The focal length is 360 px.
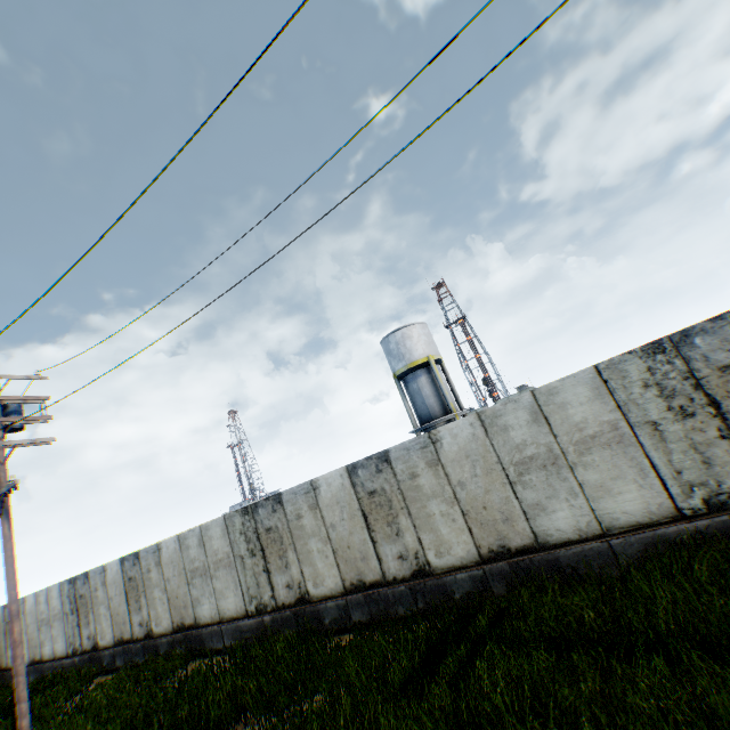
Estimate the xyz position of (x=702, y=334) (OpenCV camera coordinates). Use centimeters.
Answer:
(583, -52, 632)

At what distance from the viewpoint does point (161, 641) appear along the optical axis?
12.4 metres

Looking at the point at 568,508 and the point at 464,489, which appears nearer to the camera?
the point at 568,508

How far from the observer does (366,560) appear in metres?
9.03

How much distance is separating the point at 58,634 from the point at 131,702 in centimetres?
989

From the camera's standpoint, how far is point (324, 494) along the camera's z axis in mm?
9766

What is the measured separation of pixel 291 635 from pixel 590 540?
24.5 ft

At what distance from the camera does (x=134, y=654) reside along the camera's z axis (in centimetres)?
1307

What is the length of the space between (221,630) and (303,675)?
5803 mm

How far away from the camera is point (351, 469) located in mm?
9422

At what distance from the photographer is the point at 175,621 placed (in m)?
12.2

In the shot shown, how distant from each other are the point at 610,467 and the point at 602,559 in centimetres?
169

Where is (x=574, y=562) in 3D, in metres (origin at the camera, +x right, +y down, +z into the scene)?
(3.97, 3.75, 6.92)

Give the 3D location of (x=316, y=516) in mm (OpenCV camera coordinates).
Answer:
(-1306, 4073, 9836)

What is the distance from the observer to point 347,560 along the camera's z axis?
30.5 ft

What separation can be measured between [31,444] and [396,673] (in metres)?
11.2

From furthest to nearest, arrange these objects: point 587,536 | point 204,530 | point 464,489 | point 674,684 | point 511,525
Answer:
1. point 204,530
2. point 464,489
3. point 511,525
4. point 587,536
5. point 674,684

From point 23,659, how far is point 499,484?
11.4 meters

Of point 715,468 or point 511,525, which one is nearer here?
point 715,468

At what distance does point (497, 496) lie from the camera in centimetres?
770

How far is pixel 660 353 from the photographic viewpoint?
657 centimetres

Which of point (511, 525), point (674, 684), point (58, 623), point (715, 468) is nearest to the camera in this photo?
point (674, 684)

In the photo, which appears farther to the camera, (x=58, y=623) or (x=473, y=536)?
(x=58, y=623)
